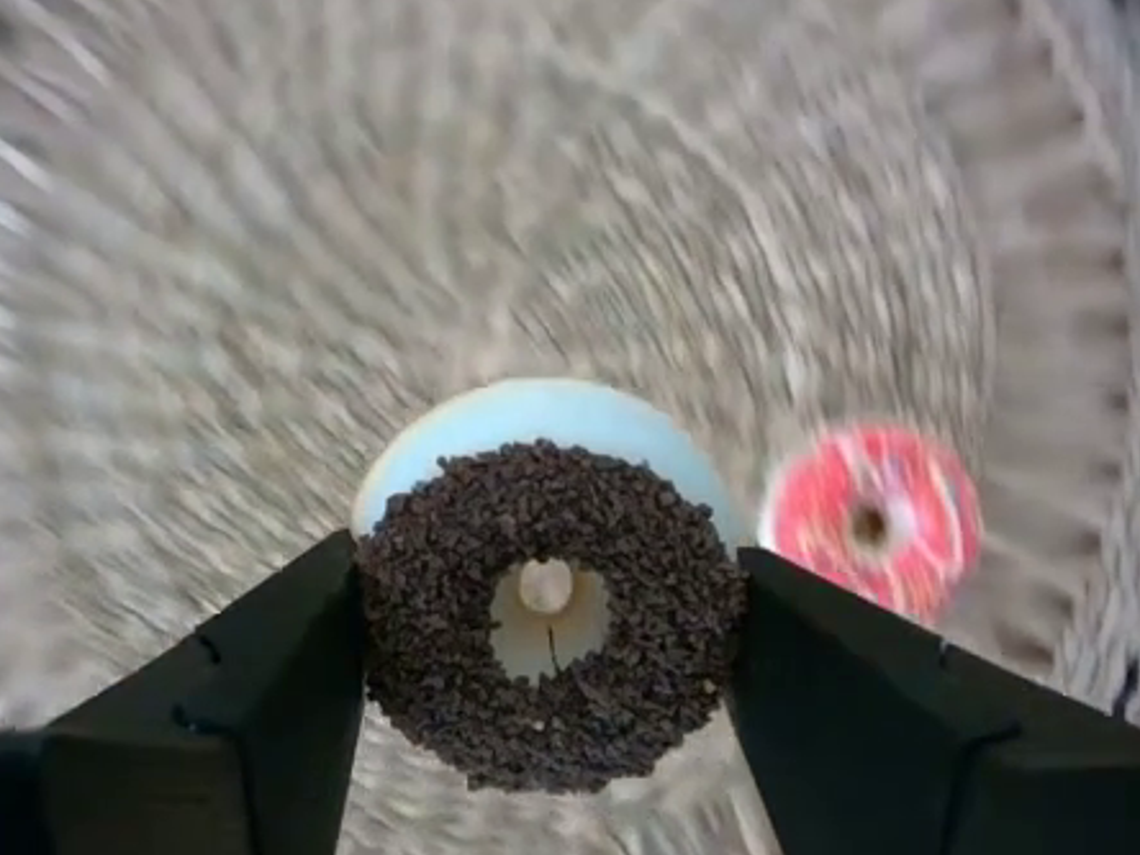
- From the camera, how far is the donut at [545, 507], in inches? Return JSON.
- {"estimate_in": 3.4}
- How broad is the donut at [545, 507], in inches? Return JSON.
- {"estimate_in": 1.7}
